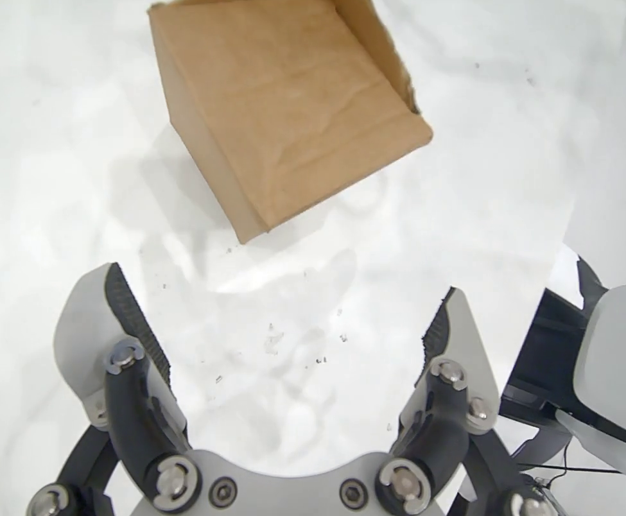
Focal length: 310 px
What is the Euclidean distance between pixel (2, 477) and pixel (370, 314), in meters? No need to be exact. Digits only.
0.24
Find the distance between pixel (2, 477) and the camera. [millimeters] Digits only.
135
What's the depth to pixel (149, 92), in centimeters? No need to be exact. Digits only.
17
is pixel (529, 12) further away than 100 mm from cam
yes
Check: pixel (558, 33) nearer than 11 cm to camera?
no
